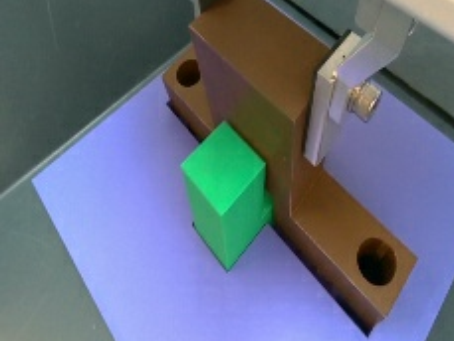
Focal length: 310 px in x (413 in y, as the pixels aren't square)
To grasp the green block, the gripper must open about 58 millimeters.
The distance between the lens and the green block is 147 millimeters.
